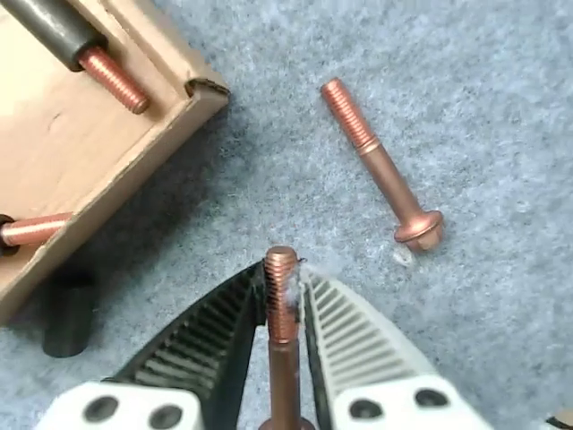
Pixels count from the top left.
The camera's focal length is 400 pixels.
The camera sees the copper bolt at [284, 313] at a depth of 12.4 centimetres.
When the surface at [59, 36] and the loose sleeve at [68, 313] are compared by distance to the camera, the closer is the surface at [59, 36].
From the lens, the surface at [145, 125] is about 15.8 centimetres away.
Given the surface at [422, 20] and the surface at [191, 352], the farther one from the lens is the surface at [422, 20].
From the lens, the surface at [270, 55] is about 15.1 centimetres away.
